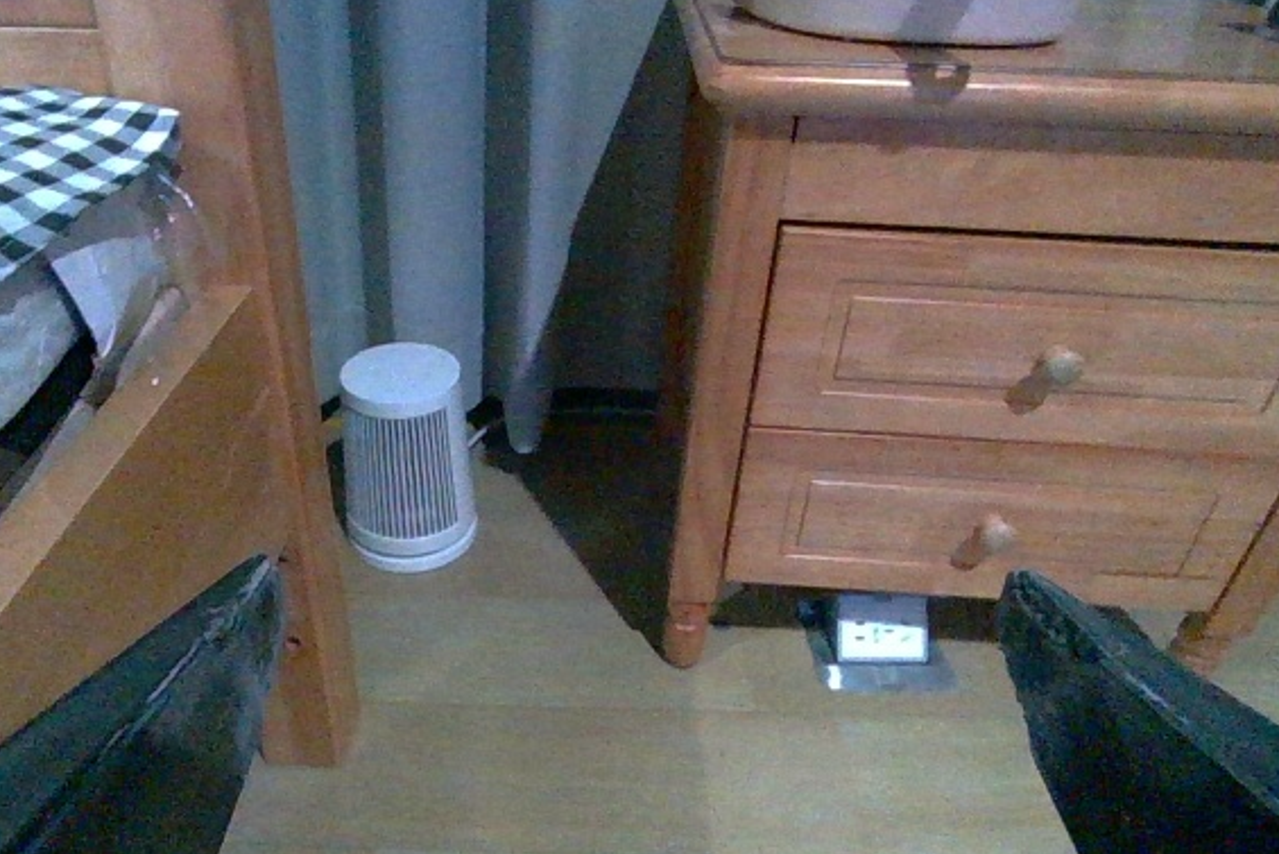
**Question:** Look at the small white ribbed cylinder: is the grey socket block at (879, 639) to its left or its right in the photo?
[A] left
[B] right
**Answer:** [B]

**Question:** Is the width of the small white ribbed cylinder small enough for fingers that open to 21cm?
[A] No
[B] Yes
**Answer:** [B]

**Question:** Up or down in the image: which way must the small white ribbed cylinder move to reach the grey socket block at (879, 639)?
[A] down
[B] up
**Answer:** [A]

